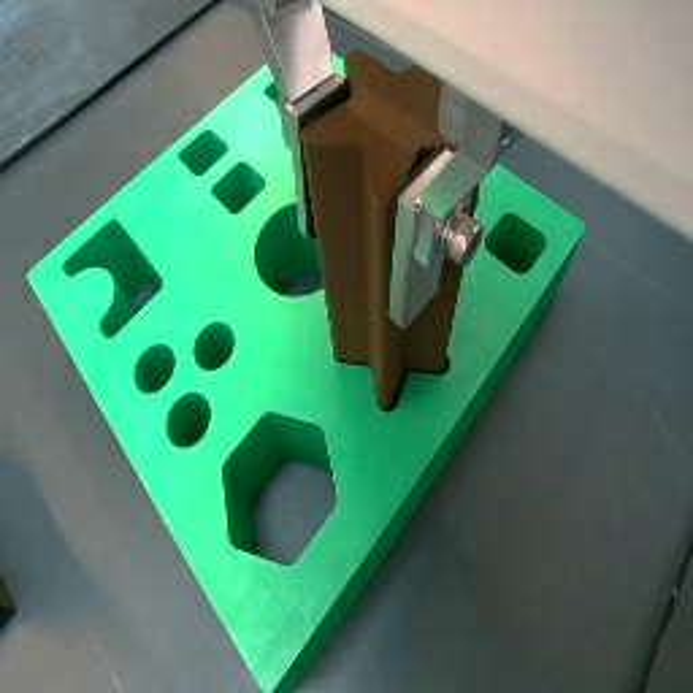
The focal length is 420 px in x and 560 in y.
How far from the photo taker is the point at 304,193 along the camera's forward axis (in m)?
0.145

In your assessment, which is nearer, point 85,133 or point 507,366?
point 507,366

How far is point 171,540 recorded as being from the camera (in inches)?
9.09

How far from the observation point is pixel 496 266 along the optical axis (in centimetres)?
21.9

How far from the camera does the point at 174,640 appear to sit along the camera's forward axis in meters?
0.211

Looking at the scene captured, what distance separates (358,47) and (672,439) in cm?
33.4

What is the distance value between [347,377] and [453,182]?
0.356ft

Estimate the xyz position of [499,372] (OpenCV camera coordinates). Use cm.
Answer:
(8.5, 1.0, 22.2)

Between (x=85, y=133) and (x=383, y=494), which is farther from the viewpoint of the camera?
(x=85, y=133)

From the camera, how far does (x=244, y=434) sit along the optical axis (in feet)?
0.644

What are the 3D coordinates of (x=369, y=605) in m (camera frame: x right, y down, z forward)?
(0.015, 0.096, 0.207)

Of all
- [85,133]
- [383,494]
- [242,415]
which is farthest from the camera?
[85,133]

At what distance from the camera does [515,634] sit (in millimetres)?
197

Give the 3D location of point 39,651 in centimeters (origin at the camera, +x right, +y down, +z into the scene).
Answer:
(-15.5, 11.8, 21.6)

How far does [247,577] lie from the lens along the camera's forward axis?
172mm

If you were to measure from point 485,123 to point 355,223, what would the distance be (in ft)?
0.186

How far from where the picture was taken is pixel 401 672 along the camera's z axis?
19.5cm

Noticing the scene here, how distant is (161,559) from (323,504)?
0.091m

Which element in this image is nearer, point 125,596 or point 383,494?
point 383,494

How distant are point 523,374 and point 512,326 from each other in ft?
0.172

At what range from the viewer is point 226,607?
0.551 ft

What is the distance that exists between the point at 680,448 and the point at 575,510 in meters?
0.065

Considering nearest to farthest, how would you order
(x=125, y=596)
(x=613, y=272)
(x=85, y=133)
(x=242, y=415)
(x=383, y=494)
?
(x=383, y=494) < (x=242, y=415) < (x=125, y=596) < (x=613, y=272) < (x=85, y=133)
